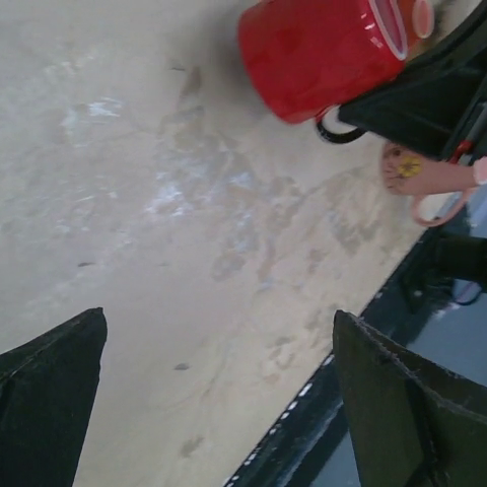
Taken left-right from the claw, the red mug seen at (323, 48) is located 0.06 meters right.
To be level with the red mug seen at (323, 48), the gripper must still advance 0.18 meters.
